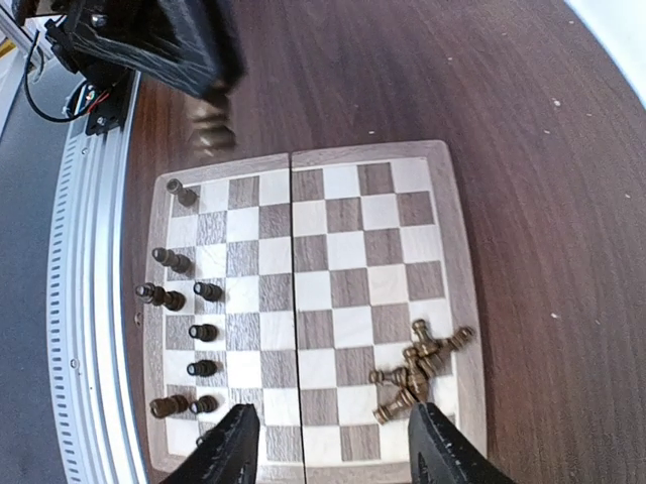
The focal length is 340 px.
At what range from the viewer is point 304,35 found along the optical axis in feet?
1.286

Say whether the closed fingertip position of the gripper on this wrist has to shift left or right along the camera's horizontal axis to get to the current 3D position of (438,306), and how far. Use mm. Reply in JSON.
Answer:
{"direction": "right", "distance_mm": 84}

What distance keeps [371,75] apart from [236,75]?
0.945 feet

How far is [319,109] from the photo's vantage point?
1.148 ft

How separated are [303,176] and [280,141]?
0.230ft

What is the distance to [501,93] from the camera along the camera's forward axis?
1.100 feet

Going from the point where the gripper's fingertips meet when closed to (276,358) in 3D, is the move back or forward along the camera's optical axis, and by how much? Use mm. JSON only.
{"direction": "forward", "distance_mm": 161}

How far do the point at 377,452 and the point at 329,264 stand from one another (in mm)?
153

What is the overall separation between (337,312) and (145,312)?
174 mm

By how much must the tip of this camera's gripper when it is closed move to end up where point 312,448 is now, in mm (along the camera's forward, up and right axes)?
(137, -106, -13)

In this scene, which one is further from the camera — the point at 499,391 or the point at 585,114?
the point at 585,114

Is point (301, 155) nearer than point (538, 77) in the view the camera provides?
Yes

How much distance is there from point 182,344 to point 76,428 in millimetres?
195

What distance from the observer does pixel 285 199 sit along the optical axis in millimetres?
293

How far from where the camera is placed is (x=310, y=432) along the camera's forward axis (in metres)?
0.233

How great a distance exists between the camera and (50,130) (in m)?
0.406

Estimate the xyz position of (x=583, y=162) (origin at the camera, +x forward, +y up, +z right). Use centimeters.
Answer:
(30.0, 8.5, 28.4)

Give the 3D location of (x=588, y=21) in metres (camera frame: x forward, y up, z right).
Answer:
(0.371, 0.361, 0.433)

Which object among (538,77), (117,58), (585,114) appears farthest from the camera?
(538,77)

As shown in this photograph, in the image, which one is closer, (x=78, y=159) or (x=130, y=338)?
(x=130, y=338)

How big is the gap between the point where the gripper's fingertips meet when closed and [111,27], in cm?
17.0

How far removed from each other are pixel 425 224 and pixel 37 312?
453 millimetres

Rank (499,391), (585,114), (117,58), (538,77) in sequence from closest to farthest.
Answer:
(117,58)
(499,391)
(585,114)
(538,77)

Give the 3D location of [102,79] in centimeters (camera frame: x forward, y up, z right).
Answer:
(37.6, 22.7, -31.9)

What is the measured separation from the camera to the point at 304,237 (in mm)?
281

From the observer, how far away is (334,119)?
34.4cm

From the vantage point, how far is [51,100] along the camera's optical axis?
0.432m
